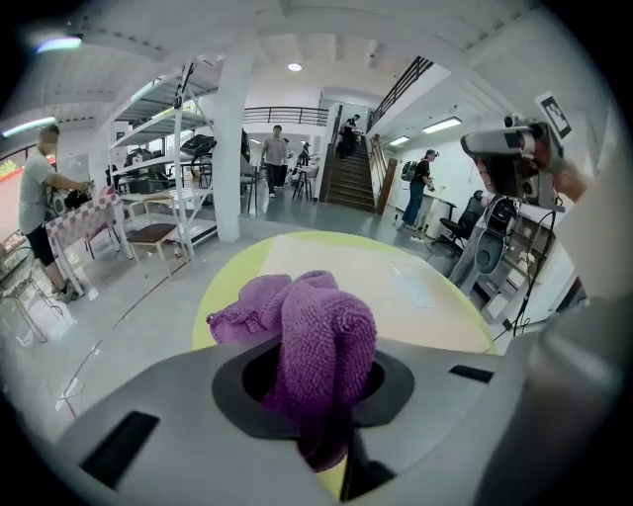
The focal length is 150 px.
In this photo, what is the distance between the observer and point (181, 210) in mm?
1121

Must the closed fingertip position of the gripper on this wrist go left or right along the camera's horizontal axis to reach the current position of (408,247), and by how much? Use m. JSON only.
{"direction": "right", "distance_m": 1.241}

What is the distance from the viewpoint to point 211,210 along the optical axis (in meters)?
1.85

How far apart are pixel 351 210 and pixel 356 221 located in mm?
859

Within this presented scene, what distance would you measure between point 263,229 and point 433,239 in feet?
9.35

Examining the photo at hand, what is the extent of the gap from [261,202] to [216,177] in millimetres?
1184

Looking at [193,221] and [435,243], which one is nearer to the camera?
[193,221]

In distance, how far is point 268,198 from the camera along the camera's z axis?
114.02 inches

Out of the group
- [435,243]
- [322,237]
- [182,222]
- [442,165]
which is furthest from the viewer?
[442,165]

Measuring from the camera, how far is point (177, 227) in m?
1.07

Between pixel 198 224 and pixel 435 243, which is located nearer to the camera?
pixel 198 224

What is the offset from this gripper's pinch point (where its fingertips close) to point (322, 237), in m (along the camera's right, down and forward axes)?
(0.023, -0.106, 0.398)

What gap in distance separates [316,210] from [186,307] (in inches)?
90.39

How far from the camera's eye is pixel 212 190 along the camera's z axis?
1483 millimetres

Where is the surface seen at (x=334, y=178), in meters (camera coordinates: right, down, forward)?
(0.573, -2.036, 3.788)

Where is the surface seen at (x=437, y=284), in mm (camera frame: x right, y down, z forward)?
(341, 86, 337)

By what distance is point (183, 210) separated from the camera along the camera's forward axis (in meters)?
1.14

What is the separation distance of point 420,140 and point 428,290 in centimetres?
547.7

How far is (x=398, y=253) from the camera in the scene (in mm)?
463

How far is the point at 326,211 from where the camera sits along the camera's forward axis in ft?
8.50

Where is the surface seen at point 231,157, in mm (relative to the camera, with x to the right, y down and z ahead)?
(-895, -1047, 1349)

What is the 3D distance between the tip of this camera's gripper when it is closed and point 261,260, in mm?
269

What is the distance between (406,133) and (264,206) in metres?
4.90

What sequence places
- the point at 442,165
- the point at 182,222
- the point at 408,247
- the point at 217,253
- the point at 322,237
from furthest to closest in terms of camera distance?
the point at 442,165 → the point at 408,247 → the point at 217,253 → the point at 182,222 → the point at 322,237

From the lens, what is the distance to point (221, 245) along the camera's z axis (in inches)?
65.38

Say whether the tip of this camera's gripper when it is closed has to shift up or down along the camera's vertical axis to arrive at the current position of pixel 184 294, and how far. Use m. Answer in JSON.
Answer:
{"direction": "down", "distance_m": 0.285}
